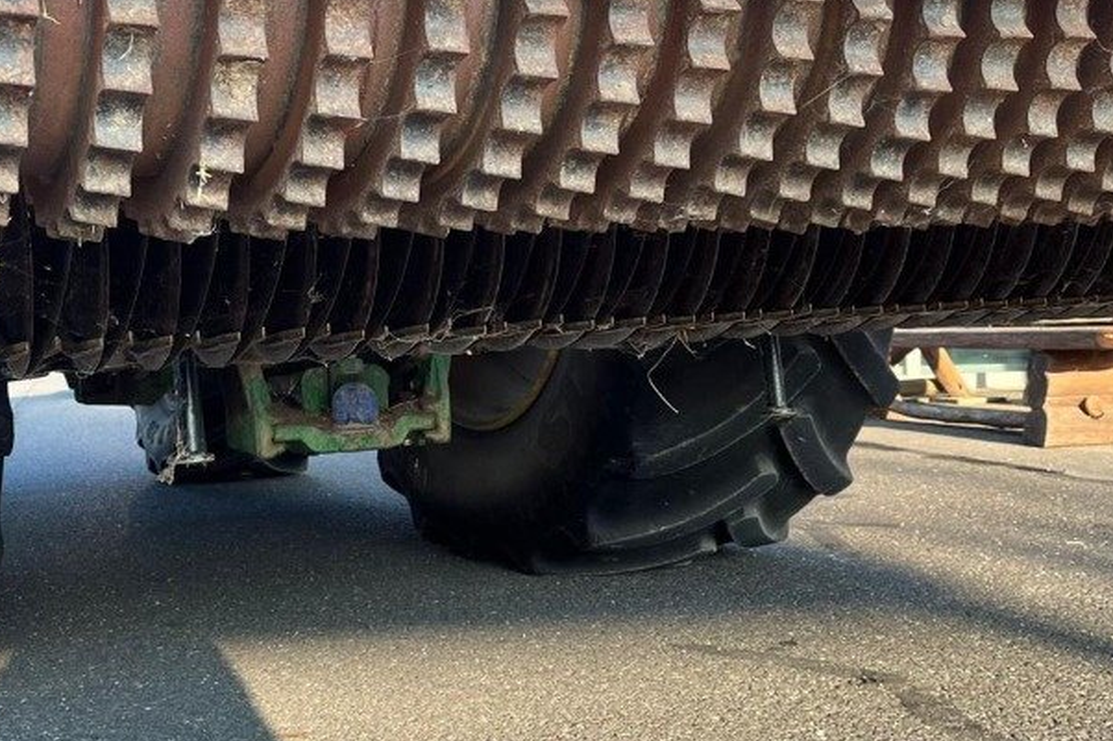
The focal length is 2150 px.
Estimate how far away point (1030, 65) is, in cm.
207.1
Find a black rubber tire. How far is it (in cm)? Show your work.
Location: (644, 451)
Edges: (407, 499), (888, 400)
Span in pixels = sqrt((888 - 407)^2 + (499 - 400)^2) = 491 px
Actual span: about 80.9 cm
Distance = focal length * actual span / span in pixels = 2150 * 80.9 / 491 = 354.2 cm
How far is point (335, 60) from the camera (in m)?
1.901
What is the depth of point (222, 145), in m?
1.919
